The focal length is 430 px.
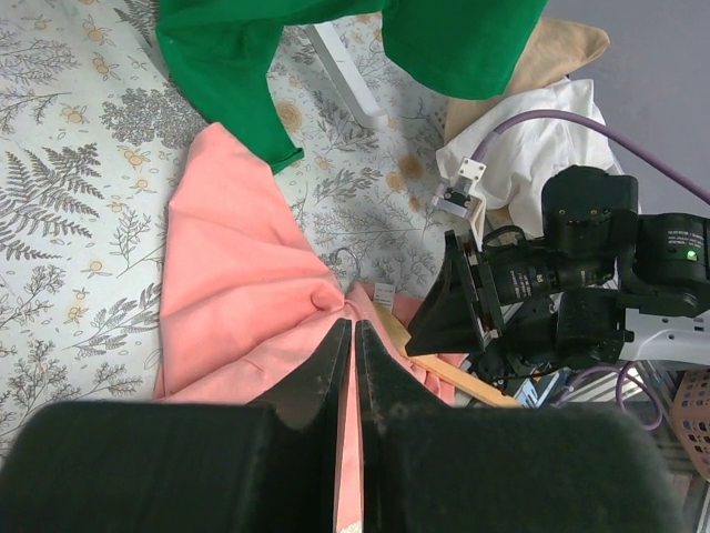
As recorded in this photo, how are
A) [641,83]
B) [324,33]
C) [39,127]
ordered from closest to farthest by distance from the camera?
[39,127], [324,33], [641,83]

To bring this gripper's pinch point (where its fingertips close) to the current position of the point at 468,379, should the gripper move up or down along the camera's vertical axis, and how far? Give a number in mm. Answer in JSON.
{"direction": "down", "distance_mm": 107}

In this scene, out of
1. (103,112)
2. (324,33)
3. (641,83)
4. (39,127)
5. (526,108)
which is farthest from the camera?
(641,83)

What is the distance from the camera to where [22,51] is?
37.8 cm

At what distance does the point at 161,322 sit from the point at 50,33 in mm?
287

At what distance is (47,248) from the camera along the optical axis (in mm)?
348

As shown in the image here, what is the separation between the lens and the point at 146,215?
395 mm

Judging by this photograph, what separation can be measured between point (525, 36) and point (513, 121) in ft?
0.285

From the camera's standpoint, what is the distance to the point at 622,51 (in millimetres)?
629

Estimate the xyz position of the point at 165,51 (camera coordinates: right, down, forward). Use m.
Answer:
(-0.188, -0.216, 0.418)

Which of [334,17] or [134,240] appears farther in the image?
[334,17]

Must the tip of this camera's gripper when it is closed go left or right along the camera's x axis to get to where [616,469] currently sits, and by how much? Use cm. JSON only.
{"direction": "right", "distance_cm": 2.3}

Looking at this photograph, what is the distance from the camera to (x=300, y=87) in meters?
0.528

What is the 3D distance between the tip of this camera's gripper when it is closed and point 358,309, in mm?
288

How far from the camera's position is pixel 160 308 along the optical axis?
0.379 m

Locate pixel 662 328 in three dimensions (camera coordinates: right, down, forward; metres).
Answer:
(0.321, 0.058, 0.448)

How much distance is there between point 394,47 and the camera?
440 mm

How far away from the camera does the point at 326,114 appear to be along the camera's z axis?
21.18 inches

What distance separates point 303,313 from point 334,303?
0.033 m

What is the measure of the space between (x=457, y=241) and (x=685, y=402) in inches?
25.27

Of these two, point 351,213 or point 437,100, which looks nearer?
point 351,213

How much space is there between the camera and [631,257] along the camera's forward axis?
35.4 centimetres

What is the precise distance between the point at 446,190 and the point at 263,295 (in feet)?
0.653

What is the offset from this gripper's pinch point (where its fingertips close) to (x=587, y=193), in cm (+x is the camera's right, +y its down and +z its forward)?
(18.6, -8.1, 18.9)

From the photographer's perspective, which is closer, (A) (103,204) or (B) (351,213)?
(A) (103,204)

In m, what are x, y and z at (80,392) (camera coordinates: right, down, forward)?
(-0.217, 0.094, 0.334)

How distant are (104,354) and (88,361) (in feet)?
0.041
